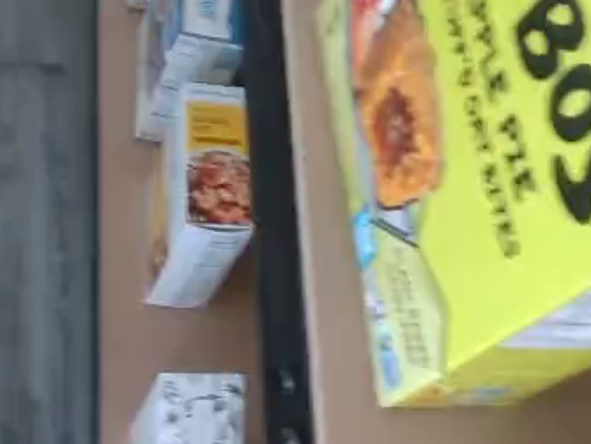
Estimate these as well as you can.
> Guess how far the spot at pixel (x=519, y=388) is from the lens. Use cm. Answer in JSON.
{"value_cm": 32.9}
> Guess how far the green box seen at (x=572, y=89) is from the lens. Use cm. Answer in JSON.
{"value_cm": 24.4}
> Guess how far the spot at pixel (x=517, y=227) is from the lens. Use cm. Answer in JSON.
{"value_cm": 26.5}
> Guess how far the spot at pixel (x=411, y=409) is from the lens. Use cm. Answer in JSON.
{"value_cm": 34.4}
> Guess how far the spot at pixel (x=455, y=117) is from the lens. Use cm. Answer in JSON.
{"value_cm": 29.2}
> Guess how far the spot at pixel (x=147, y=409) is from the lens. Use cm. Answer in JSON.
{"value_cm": 86.3}
